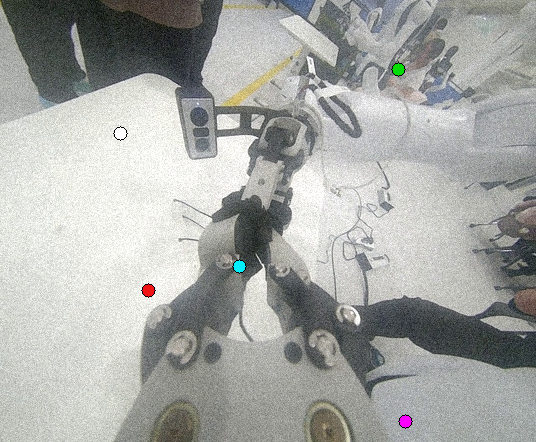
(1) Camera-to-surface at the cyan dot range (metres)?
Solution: ~0.09m
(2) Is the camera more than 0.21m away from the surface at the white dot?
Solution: yes
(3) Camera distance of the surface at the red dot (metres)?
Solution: ~0.27m
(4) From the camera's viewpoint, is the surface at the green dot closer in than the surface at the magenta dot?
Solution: no
